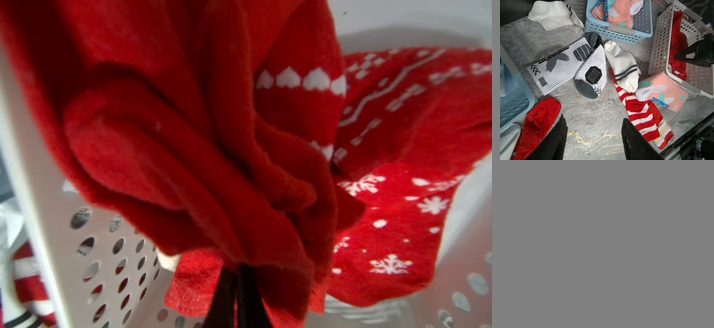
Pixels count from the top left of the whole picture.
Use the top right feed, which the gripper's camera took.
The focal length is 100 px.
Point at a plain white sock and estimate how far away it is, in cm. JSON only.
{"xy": [552, 14], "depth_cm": 30.7}
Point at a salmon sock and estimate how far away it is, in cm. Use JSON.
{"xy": [664, 95], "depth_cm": 31.8}
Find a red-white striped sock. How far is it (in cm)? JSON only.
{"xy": [641, 116], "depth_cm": 31.5}
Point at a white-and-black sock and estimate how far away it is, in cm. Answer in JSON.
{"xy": [562, 67], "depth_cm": 29.0}
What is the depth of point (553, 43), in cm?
30.0
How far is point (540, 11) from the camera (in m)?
0.281
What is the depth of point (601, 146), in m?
0.278
